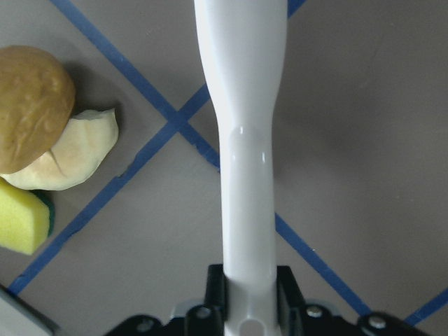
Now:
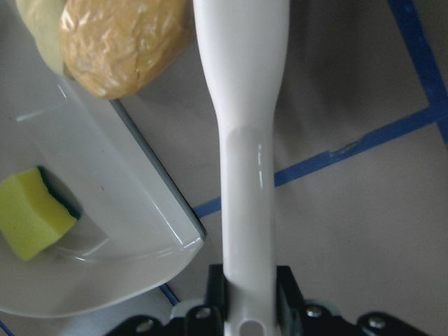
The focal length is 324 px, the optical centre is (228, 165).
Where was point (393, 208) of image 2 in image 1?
[180, 208]
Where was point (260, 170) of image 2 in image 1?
moved
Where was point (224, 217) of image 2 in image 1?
moved
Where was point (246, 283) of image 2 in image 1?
moved
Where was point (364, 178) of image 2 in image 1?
[148, 190]
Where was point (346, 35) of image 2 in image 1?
[85, 88]
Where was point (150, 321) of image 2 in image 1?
on the gripper
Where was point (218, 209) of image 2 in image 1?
[51, 256]
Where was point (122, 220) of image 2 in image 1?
out of view
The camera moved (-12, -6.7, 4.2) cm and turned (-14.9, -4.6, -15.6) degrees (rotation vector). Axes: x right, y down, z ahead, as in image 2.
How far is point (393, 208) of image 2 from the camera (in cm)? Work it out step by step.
Match in image 1: (180, 208)
Lens distortion: small
Without the rotation = (180, 208) rotated by (14.9, 4.6, 15.6) degrees = (208, 113)
Parallax in x = 208 - 393 = -185 px
Pixels from centre = 208 - 228 = -20 px
Depth = (focal length * move right - pixels from centre * move ahead) / parallax = (324 * (-12) - (-20) * 4.2) / (-185) = (-3888 - (-84)) / (-185) = -3804 / (-185) = 20.6 cm
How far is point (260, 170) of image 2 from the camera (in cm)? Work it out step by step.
Match in image 1: it moved, so can't triangulate
Estimated depth: about 13.8 cm
